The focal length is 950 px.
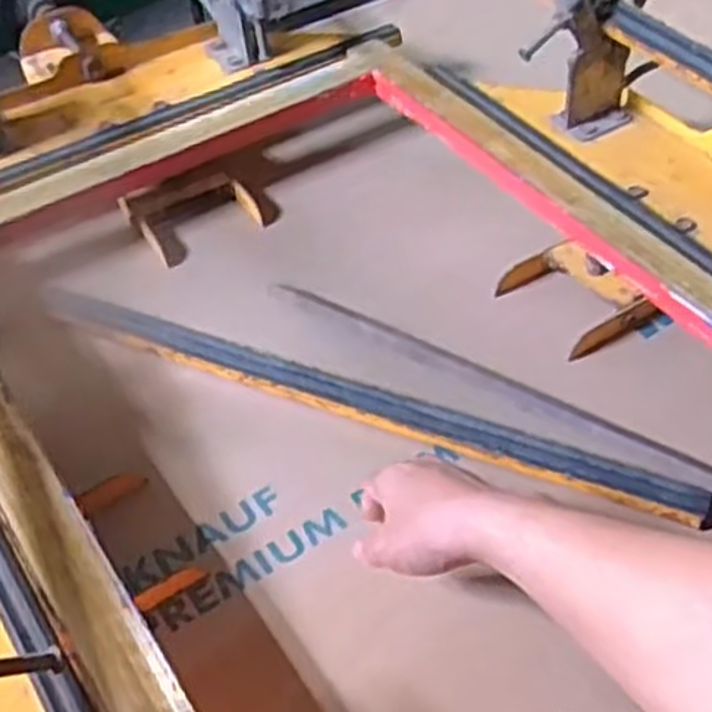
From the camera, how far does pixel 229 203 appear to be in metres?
0.971

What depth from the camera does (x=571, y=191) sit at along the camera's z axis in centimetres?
81.6

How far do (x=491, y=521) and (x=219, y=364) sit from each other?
37.9 cm

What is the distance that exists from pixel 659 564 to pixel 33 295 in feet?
2.247

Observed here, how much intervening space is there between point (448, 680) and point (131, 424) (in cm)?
34.1

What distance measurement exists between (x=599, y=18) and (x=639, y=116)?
0.369 ft

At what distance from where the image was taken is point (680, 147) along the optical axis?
87.5cm

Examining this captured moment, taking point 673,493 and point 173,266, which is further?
point 173,266

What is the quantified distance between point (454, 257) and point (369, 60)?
0.829 feet

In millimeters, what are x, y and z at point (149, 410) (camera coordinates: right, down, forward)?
(-168, 46, 803)

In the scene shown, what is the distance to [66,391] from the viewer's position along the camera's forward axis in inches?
32.89

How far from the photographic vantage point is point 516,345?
821 mm

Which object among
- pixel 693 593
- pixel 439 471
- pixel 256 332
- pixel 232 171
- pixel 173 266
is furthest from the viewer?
pixel 232 171

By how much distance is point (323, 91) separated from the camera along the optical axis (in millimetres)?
984

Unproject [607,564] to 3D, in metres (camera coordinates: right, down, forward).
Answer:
(0.112, 0.093, 0.410)

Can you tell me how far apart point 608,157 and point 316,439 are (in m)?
0.396

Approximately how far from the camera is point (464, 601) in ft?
2.109

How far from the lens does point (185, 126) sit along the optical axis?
950mm

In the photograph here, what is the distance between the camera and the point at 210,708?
0.617 metres

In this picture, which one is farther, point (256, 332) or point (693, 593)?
point (256, 332)

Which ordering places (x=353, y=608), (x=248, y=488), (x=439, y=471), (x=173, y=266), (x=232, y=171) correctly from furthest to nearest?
(x=232, y=171)
(x=173, y=266)
(x=248, y=488)
(x=353, y=608)
(x=439, y=471)

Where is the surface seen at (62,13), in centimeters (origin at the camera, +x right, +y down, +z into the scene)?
(-31.8, -37.4, 109.2)
